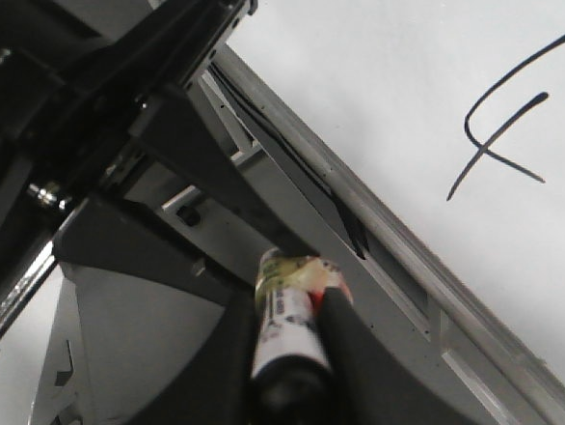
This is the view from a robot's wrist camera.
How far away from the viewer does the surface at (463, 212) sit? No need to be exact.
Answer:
247 millimeters
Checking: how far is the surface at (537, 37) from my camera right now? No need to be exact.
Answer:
208 millimeters
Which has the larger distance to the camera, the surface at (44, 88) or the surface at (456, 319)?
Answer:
the surface at (456, 319)
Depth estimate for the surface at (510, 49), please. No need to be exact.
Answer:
218 millimeters
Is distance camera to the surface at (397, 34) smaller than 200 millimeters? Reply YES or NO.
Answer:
NO
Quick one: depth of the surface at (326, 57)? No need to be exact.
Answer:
310 millimeters
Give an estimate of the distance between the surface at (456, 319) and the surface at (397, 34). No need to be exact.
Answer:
160 millimeters
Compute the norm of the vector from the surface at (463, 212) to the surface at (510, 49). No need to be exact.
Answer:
82 millimeters
